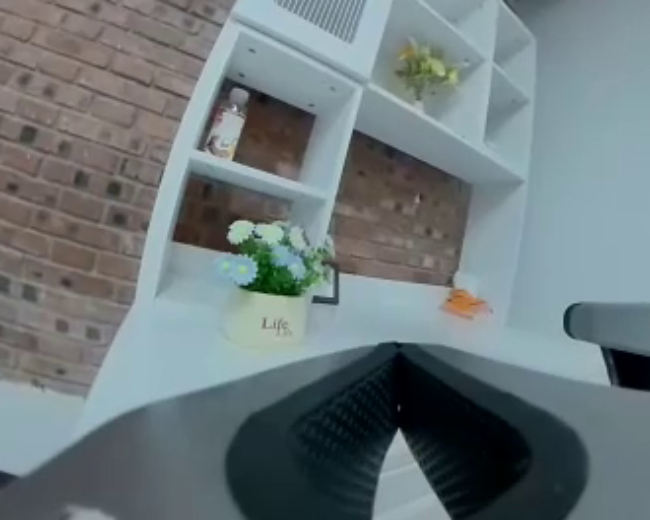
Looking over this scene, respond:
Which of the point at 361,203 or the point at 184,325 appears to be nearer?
the point at 184,325

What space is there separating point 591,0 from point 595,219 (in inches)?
48.82

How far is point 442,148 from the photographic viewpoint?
0.795 m

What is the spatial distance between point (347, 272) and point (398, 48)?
2.406 feet

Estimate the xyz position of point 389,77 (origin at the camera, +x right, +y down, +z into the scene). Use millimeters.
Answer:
(179, -559, 790)

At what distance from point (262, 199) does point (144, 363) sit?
578 millimetres

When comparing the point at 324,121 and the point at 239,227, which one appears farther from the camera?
the point at 324,121

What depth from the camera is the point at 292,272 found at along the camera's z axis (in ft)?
1.363

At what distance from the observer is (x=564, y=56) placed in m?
0.946

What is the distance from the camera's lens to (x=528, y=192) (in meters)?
1.136

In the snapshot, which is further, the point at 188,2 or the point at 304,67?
the point at 188,2

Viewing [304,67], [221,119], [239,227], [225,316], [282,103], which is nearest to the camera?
[239,227]

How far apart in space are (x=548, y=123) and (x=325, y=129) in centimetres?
116.2

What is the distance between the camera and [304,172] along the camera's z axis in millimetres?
733

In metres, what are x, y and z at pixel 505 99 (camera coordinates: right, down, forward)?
(0.656, -0.590, 0.861)

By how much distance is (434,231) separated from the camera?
112.2 centimetres

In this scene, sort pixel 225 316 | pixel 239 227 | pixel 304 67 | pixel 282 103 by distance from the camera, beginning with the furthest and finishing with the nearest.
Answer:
pixel 282 103 → pixel 304 67 → pixel 225 316 → pixel 239 227

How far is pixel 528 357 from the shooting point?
0.574 meters

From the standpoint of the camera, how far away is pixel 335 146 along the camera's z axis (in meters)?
0.585

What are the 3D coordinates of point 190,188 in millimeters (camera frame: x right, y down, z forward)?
(-347, -171, 739)

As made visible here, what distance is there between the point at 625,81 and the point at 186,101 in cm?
165.6

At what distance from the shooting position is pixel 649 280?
66.9 cm

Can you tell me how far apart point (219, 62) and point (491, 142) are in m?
0.986
